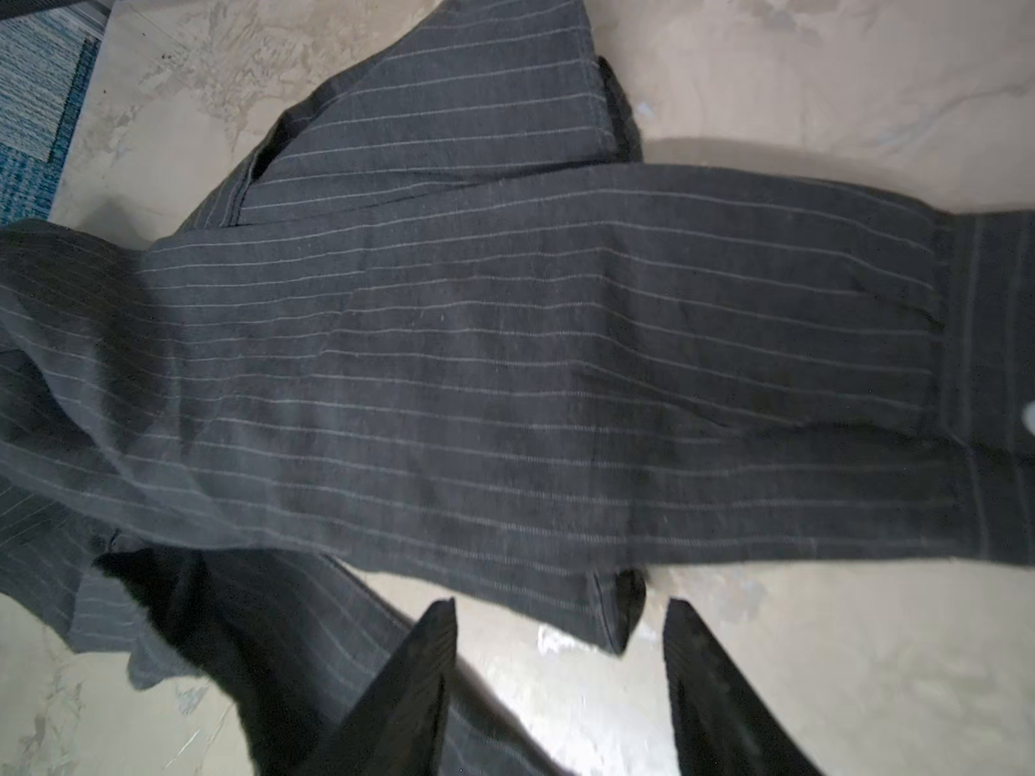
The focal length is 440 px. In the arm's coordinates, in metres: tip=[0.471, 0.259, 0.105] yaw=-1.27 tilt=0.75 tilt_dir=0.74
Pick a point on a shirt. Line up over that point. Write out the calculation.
Shirt: pixel (115, 321)
Going straight down, the gripper lands at: (624, 570)
Error right in the image ≈ -0.314 m
Error up in the image ≈ 0.122 m
Image right, in the arm's axes = (cos(yaw), sin(yaw)) = (cos(-1.27), sin(-1.27)) = (0.296, -0.955)
Image up, in the arm's axes = (-sin(yaw), cos(yaw)) = (0.955, 0.296)
Move = error right × image right + error up × image up = -0.314 × (0.296, -0.955) + 0.122 × (0.955, 0.296) = (0.024, 0.336) m
Goal = tip + move = (0.471, 0.259) + (0.024, 0.336) = (0.495, 0.595) m
Length of the move = √(0.024² + 0.336²) = 0.337 m
Lined up to begin with (within 0.02 m)? 0.337 ≥ 0.02, so no
